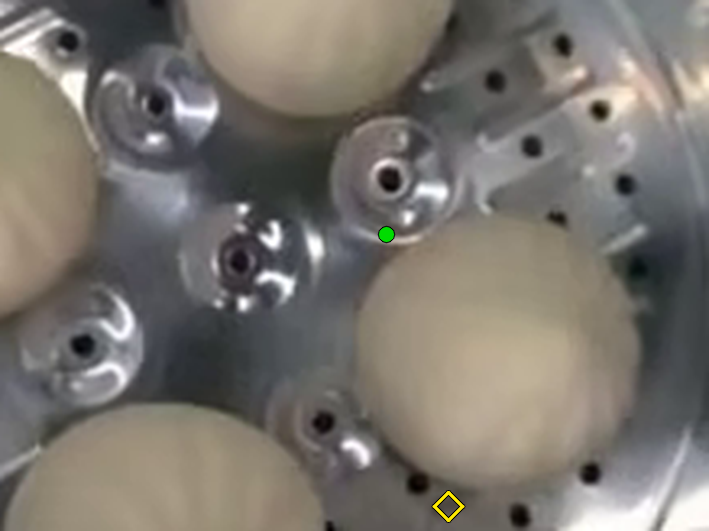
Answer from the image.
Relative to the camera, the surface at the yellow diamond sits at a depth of 31.2cm.
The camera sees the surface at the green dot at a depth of 31.9cm.
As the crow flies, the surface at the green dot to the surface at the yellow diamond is 8.0cm.
